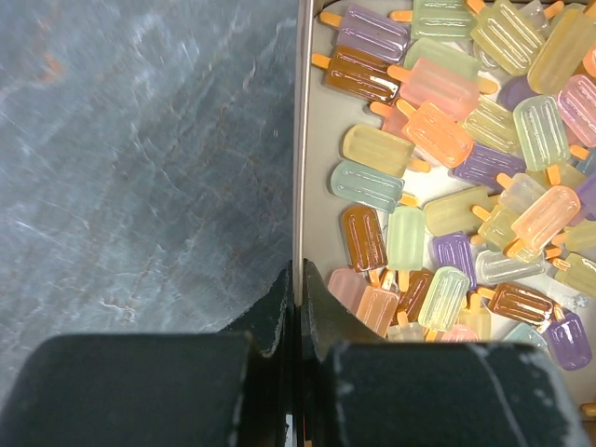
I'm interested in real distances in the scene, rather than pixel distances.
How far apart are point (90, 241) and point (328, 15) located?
0.586ft

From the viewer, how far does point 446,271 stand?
6.16 inches

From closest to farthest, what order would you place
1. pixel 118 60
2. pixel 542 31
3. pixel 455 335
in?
pixel 542 31
pixel 455 335
pixel 118 60

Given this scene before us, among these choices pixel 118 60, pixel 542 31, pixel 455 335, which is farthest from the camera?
pixel 118 60

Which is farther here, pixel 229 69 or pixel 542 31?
pixel 229 69

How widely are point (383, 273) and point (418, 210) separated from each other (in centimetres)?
3.0

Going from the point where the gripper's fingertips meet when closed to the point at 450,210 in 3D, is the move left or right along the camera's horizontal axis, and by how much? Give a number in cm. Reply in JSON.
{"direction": "right", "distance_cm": 6.3}

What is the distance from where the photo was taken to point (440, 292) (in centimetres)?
15.8

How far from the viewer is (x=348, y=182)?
148mm

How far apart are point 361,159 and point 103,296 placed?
174 millimetres

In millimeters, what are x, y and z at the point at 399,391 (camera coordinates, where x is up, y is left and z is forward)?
(-14, -8, 31)

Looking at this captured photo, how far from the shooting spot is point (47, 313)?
21.7cm

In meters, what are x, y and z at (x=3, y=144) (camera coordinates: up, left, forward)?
(0.045, 0.170, 0.205)

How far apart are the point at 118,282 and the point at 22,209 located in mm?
68

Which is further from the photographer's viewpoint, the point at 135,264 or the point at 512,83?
the point at 135,264

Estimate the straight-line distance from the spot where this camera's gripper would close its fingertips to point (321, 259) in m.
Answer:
0.013

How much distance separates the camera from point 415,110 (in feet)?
0.458

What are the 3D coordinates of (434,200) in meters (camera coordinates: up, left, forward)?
(0.010, -0.054, 0.150)

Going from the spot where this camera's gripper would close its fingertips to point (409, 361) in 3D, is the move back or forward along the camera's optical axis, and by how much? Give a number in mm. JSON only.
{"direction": "back", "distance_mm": 116}

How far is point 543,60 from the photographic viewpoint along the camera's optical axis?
13.5 centimetres

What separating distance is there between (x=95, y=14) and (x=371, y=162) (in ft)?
0.581

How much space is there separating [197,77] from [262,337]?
0.573 ft

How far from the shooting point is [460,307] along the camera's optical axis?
0.160m

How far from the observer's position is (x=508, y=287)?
159mm

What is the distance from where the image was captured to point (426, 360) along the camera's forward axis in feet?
0.108

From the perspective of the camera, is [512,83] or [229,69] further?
[229,69]

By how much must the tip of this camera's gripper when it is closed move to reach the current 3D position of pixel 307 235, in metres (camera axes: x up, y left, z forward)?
(0.014, -0.004, 0.006)
